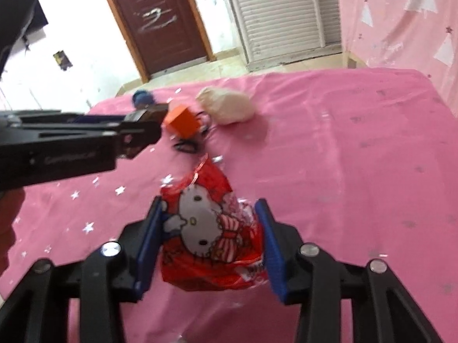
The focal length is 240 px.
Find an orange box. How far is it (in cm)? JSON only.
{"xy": [180, 121], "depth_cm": 21.8}
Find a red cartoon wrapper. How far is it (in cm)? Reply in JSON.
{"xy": [213, 233], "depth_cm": 10.1}
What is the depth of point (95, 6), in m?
2.115
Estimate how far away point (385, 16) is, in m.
0.867
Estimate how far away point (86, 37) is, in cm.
211.9
